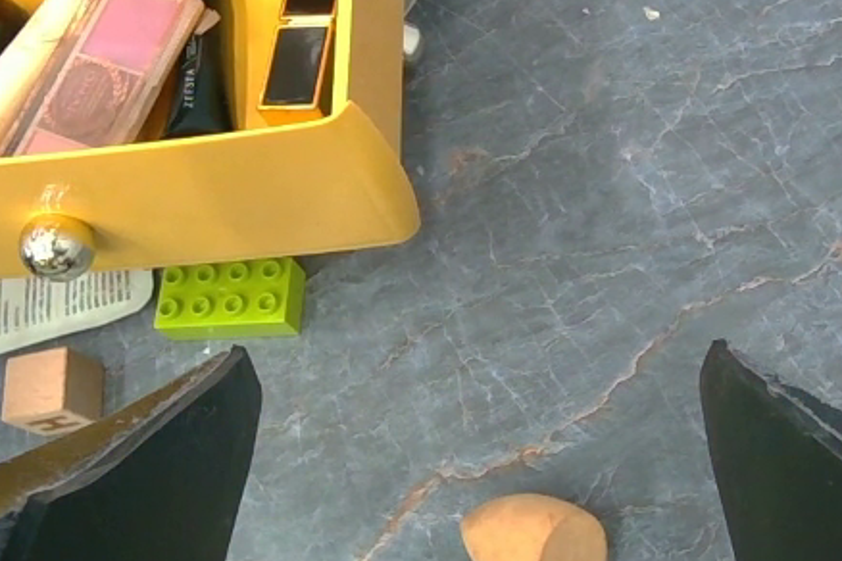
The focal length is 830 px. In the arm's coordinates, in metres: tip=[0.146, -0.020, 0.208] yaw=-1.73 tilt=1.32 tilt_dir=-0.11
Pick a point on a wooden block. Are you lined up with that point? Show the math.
Wooden block: pixel (50, 377)
Where the gripper would land if lowered vertically: (564, 508)
Error right in the picture ≈ -0.224 m
Error up in the picture ≈ 0.061 m
Picture right, in the arm's axes = (cos(yaw), sin(yaw)) = (cos(-1.73), sin(-1.73)) = (-0.159, -0.987)
Picture up, in the arm's axes = (-sin(yaw), cos(yaw)) = (0.987, -0.159)
Move = error right * picture right + error up * picture up = -0.224 * (-0.159, -0.987) + 0.061 * (0.987, -0.159) = (0.096, 0.211) m
Target = tip + move = (0.146, -0.020) + (0.096, 0.211) = (0.242, 0.191) m
Length of the move = sqrt(0.096^2 + 0.211^2) = 0.232 m
Lined up (within 0.02 m)? 0.232 >= 0.02, so no
